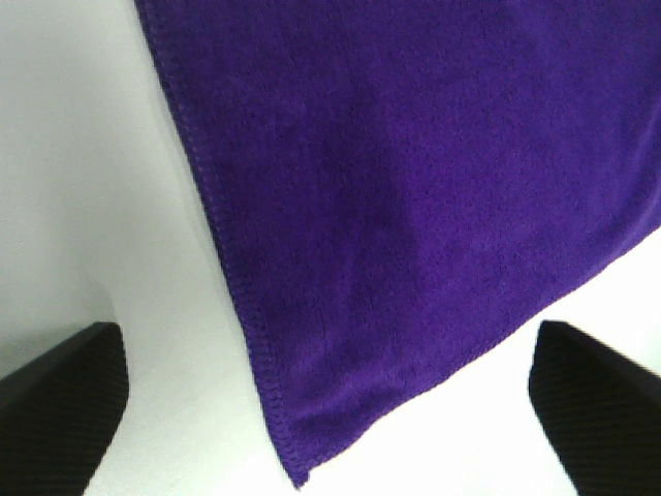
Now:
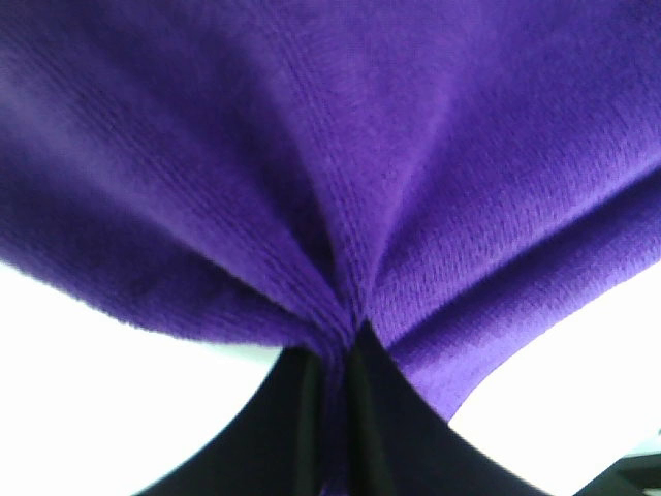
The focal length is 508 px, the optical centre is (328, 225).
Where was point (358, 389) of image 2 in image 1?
on the gripper
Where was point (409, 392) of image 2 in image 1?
on the gripper
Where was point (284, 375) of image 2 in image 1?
on the gripper
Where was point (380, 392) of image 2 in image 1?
on the gripper
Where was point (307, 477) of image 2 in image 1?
on the gripper
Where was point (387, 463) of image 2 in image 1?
on the gripper
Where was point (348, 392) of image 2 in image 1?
on the gripper
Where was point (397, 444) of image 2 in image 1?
on the gripper
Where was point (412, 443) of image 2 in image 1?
on the gripper
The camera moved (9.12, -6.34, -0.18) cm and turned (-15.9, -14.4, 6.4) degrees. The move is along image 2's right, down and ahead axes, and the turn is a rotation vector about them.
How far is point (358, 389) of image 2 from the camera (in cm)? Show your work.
Same point in image 1: it moves with the camera, so can't triangulate
Estimated depth ≈ 8.8 cm
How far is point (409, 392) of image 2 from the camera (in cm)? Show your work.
Same point in image 1: it moves with the camera, so can't triangulate
Estimated depth ≈ 8.7 cm
